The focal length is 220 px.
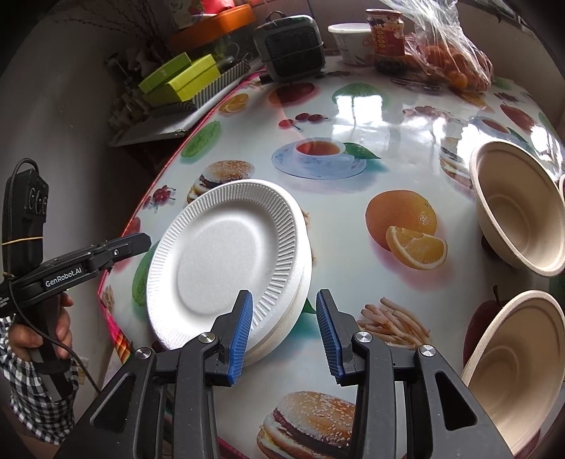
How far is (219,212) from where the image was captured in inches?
8.52

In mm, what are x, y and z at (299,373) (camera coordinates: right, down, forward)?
(13, 99, 140)

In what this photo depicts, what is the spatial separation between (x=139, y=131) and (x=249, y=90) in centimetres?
50.7

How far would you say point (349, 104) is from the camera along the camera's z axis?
257mm

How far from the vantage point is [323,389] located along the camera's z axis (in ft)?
0.424

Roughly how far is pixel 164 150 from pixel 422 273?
41.69 inches

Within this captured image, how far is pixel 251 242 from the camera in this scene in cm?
18.5

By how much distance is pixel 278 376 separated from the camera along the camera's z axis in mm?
144

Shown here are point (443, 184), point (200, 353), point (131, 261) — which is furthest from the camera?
point (131, 261)

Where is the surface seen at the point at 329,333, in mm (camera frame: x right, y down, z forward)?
(20, 39, 84)

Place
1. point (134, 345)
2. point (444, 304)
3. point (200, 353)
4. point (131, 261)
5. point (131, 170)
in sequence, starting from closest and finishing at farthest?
1. point (200, 353)
2. point (444, 304)
3. point (134, 345)
4. point (131, 261)
5. point (131, 170)

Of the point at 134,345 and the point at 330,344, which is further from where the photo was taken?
the point at 134,345

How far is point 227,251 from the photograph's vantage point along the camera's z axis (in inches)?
7.51

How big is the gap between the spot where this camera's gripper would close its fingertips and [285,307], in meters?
0.005

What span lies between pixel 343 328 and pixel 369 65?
0.475m

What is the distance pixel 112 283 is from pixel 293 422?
1.042 ft

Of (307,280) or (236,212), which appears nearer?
(307,280)

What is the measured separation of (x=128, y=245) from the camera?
0.157 metres

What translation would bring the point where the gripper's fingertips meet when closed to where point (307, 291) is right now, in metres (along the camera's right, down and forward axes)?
(0.017, -0.001, 0.022)

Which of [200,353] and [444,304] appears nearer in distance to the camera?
[200,353]

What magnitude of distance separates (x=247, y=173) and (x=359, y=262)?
0.168 meters

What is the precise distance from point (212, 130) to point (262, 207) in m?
0.241

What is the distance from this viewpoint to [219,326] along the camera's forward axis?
0.288 ft

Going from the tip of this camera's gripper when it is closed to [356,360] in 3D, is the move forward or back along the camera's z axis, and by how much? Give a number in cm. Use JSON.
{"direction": "back", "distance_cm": 6.3}

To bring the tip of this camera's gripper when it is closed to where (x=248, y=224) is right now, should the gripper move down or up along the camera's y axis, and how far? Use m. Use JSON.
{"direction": "up", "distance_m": 0.051}

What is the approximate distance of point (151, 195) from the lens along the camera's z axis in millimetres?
314

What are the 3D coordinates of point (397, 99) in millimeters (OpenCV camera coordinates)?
(170, -208, 238)
